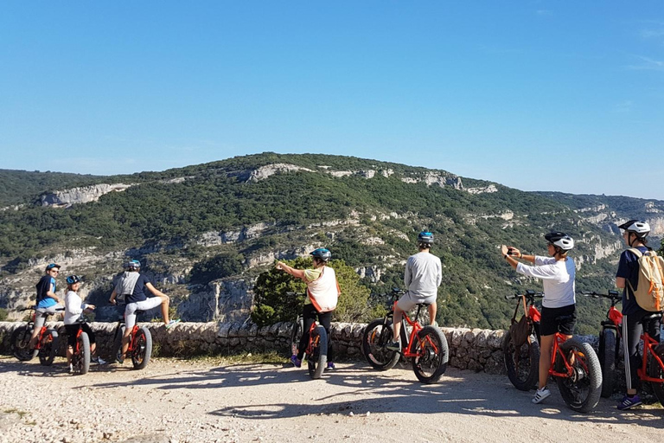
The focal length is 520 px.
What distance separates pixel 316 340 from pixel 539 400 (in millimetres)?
2587

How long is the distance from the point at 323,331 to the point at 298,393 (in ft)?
2.73

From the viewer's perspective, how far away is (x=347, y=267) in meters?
14.3

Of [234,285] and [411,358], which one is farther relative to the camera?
[234,285]

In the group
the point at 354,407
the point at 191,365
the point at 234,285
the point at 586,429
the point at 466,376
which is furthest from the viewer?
the point at 234,285

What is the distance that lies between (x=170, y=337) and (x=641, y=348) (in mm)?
6584

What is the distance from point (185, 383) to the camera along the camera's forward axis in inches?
251

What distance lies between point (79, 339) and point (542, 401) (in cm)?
613

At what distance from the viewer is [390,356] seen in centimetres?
650

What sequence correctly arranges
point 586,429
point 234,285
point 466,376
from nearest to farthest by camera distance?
1. point 586,429
2. point 466,376
3. point 234,285

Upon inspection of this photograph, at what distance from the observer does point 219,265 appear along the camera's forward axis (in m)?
75.4

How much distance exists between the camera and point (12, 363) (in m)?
8.34

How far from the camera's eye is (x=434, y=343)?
18.7 ft

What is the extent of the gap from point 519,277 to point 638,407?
75.6 metres

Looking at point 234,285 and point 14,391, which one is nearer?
point 14,391

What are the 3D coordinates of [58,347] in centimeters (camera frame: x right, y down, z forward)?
(-436, 201, 823)

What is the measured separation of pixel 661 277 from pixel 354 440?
3012 mm

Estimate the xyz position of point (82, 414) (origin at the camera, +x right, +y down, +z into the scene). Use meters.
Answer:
(-2.48, 1.91, 5.14)

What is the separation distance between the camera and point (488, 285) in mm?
67938

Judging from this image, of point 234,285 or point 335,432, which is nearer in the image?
point 335,432

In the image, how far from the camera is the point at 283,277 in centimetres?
1275

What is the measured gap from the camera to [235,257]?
252 feet

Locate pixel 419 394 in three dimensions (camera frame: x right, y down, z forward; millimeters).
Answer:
(906, 1789, 5332)
